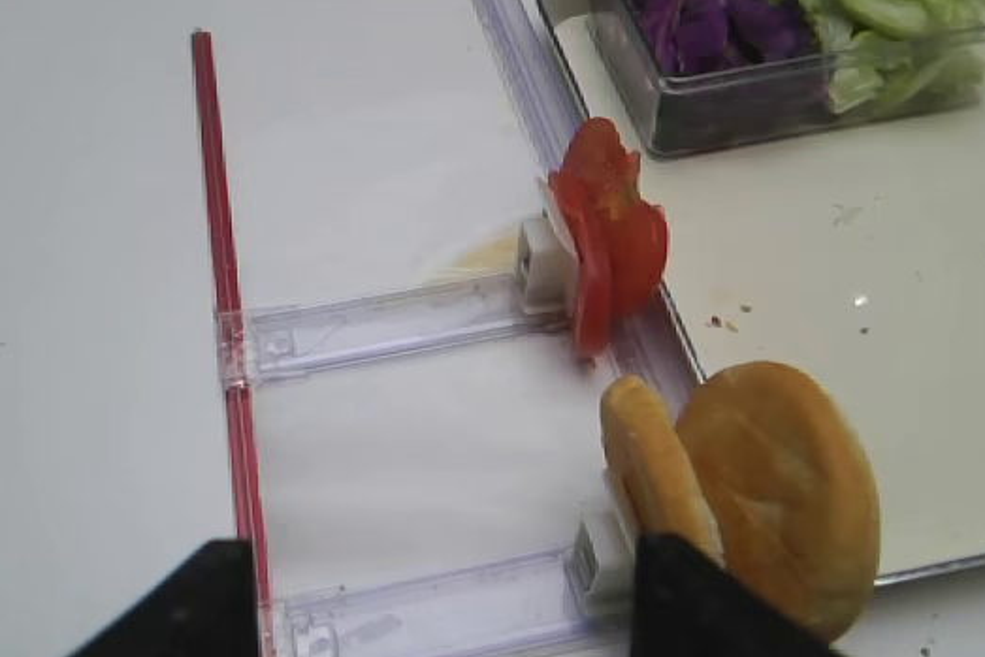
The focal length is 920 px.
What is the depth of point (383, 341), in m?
0.404
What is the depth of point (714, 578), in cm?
10.3
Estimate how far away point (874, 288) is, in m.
0.409
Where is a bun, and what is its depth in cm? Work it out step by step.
Location: (782, 465)
Endpoints: (742, 365), (842, 631)
Size in pixels = √((842 − 742)² + (631 − 365)²) = 284 px
Physical size ≈ 8.5 cm
Depth = focal length × physical size / size in pixels = 920 × 8.5 / 284 = 27.5 cm
